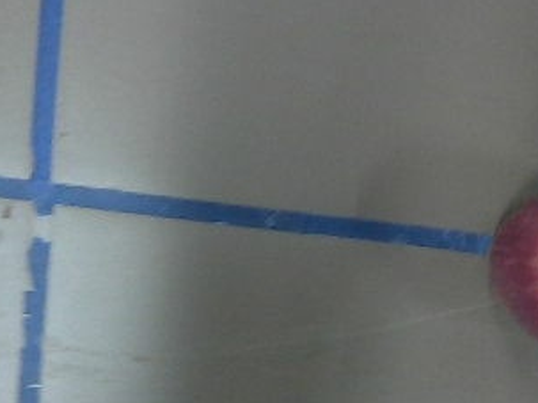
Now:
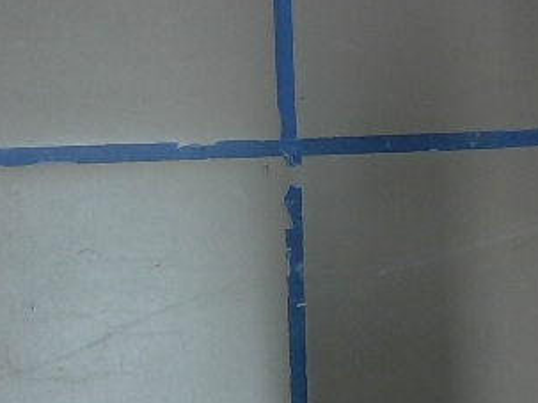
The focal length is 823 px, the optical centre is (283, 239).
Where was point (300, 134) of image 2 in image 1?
[56, 177]
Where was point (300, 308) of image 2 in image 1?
[34, 389]
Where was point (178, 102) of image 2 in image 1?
out of view
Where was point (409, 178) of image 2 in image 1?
[186, 252]
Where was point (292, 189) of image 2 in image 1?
[37, 242]
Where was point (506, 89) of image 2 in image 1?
[320, 163]
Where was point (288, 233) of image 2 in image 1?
[27, 295]
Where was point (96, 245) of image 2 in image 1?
out of view
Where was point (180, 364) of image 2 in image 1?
out of view
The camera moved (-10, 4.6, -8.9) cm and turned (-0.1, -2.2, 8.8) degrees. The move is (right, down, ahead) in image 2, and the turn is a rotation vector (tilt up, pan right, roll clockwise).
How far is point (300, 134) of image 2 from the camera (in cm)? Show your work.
Match in image 1: (56, 177)
Lens distortion: small
Without the rotation = (56, 177) rotated by (0.1, 2.2, -8.8) degrees = (83, 209)
Parallax in x = 83 - 300 = -217 px
Pixels from centre = 83 - 283 = -200 px
Depth = (focal length * move right - pixels from centre * move ahead) / parallax = (823 * (-10) - (-200) * (-8.9)) / (-217) = (-8230 - 1780) / (-217) = -10010 / (-217) = 46.1 cm
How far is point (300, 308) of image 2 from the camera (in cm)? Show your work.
Match in image 1: (34, 389)
Lens distortion: small
Without the rotation = (34, 389) rotated by (0.1, 2.2, -8.8) degrees = (93, 420)
Parallax in x = 93 - 300 = -207 px
Pixels from centre = 93 - 283 = -190 px
Depth = (focal length * move right - pixels from centre * move ahead) / parallax = (823 * (-10) - (-190) * (-8.9)) / (-207) = (-8230 - 1691) / (-207) = -9921 / (-207) = 47.9 cm
